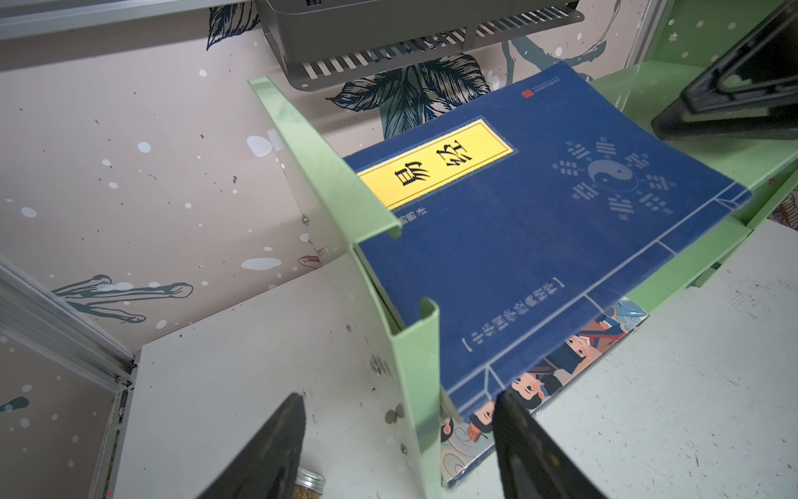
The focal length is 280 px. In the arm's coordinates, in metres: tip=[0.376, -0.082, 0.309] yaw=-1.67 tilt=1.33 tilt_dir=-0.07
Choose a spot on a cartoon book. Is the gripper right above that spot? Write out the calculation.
Cartoon book: pixel (574, 349)
Going straight down, the gripper lands: below the picture
Offset right in the picture ≈ 0.143 m
Offset up in the picture ≈ 0.092 m
Picture right, in the arm's axes = (cos(yaw), sin(yaw)) = (cos(-1.67), sin(-1.67)) = (-0.099, -0.995)
Picture up, in the arm's axes = (-sin(yaw), cos(yaw)) = (0.995, -0.099)
Move = offset right × picture right + offset up × picture up = 0.143 × (-0.099, -0.995) + 0.092 × (0.995, -0.099) = (0.077, -0.151) m
Target = tip + move = (0.376, -0.082) + (0.077, -0.151) = (0.453, -0.233) m
Distance to move = √(0.077² + (-0.151)²) = 0.169 m
Lined up (within 0.02 m)? 0.169 ≥ 0.02, so no
